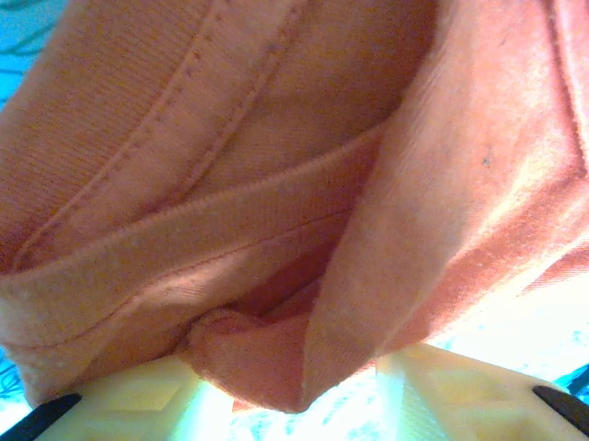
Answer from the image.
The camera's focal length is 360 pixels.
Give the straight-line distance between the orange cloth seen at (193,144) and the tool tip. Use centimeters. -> 6.4 cm
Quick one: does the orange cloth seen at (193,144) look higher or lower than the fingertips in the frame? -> higher
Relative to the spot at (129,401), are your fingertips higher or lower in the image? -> higher
